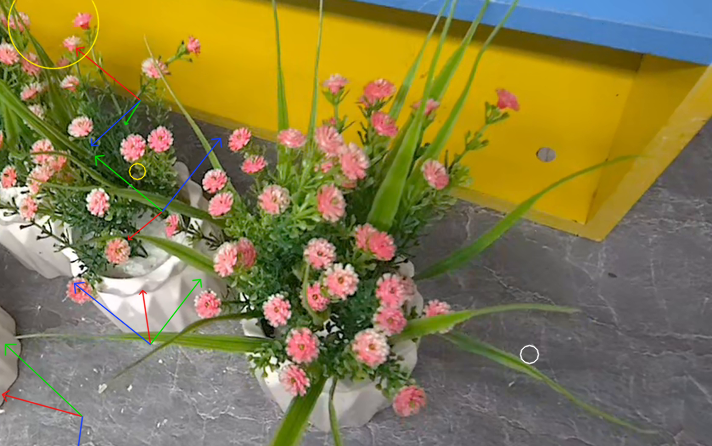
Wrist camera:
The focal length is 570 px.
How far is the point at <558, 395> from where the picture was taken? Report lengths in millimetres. 351 millimetres.
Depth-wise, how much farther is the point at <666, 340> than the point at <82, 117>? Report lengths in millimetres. 124 millimetres.
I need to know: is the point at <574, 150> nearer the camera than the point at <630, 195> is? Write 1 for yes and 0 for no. 0
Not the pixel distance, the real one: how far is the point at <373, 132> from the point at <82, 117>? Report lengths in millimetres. 128 millimetres.
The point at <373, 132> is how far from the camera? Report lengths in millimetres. 227 millimetres.
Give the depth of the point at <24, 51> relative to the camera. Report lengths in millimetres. 241 millimetres.
